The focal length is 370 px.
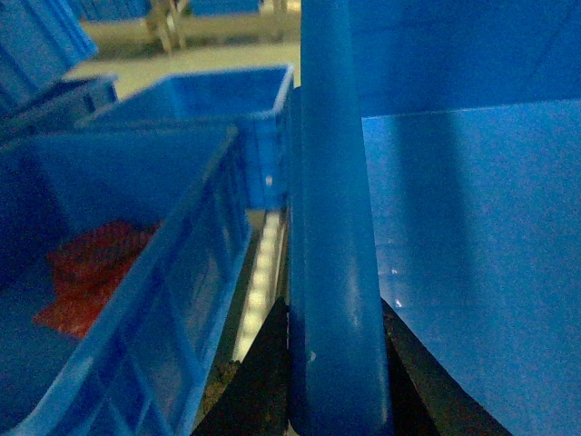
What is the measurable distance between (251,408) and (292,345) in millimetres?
18

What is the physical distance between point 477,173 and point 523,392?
0.15m

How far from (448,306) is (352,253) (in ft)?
0.57

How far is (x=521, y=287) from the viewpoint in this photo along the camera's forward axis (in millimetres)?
230

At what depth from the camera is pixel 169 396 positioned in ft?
0.96

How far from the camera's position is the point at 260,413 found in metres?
0.06

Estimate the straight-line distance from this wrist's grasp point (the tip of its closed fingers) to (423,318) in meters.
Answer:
0.15

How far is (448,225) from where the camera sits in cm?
25.4

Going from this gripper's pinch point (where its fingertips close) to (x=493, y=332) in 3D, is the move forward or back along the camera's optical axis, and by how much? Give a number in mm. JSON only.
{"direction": "forward", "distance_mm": 123}

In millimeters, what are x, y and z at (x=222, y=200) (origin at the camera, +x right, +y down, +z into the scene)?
(-92, -32, 443)

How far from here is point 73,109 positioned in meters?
0.78

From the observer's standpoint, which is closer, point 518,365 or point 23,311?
point 518,365

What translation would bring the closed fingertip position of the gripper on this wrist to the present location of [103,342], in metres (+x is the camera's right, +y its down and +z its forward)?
(-0.114, 0.040, 0.098)

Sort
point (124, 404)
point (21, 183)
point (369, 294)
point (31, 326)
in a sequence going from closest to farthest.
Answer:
point (369, 294)
point (124, 404)
point (31, 326)
point (21, 183)

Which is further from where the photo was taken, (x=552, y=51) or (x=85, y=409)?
(x=552, y=51)

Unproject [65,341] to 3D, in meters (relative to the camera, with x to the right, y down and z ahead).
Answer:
(-0.259, 0.128, 0.406)

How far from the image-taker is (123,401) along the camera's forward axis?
0.22 m

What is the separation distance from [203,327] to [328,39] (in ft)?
1.07

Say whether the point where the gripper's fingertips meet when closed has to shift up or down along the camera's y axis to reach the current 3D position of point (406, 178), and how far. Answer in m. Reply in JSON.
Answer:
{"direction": "up", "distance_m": 0.058}

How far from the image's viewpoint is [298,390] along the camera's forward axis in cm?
7.6

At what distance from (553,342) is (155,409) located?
27.6 cm

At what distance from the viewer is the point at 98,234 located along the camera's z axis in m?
0.55

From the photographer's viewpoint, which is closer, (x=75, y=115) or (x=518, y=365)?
(x=518, y=365)

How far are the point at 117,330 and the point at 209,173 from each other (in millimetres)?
201

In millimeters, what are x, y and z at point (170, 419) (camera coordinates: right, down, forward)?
(-103, 153, 291)

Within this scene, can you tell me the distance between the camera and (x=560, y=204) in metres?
0.25

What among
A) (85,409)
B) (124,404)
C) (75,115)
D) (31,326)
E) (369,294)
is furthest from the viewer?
(75,115)
